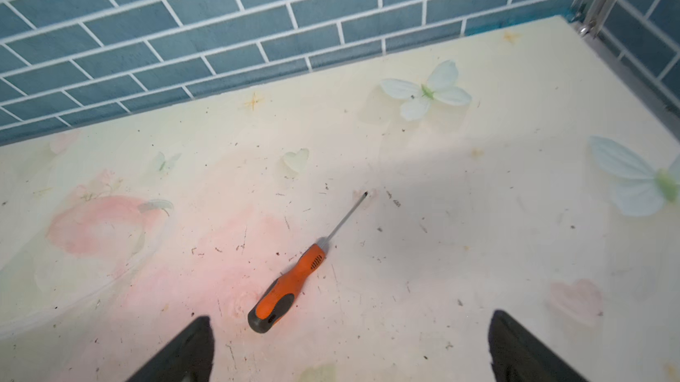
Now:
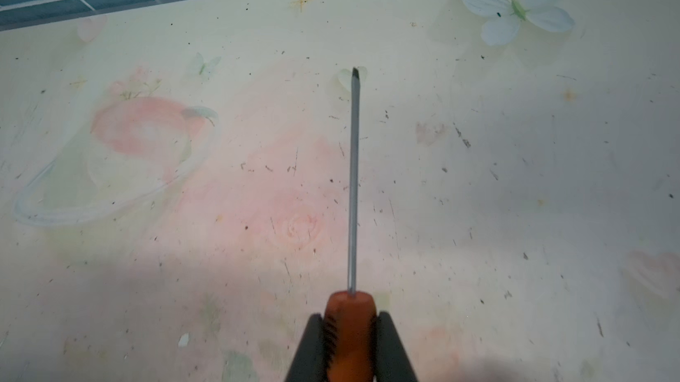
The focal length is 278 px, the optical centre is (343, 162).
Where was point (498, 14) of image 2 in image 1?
[412, 96]
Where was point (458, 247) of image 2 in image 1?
[398, 303]
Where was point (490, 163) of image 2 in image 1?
[418, 218]
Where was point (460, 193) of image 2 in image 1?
[395, 249]
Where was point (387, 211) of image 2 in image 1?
[330, 277]
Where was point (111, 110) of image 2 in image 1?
[70, 213]
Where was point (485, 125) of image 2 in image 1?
[411, 185]
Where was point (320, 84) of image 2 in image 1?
[269, 166]
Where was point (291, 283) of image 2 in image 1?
[236, 370]
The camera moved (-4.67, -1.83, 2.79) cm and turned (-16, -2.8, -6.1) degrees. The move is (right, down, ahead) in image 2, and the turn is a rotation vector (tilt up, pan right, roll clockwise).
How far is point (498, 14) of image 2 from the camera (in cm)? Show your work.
Match in image 1: (412, 96)
Lens distortion: small, but non-square pixels can throw off triangulation
Depth by eye ≈ 30.7 cm
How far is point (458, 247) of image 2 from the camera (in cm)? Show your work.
Match in image 1: (398, 303)
Lens distortion: small, but non-square pixels can throw off triangulation
Depth by eye ≈ 24.0 cm
